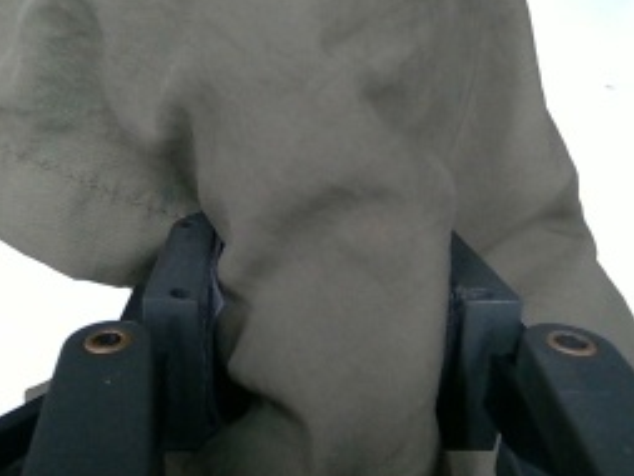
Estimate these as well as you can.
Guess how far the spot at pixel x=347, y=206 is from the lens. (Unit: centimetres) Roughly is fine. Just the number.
8
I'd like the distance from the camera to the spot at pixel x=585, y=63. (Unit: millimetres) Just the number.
336
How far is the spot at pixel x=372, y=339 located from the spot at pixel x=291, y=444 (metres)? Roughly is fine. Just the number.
0.02
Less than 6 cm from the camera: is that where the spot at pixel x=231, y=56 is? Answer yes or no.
no
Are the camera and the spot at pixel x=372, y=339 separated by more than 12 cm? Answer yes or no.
no
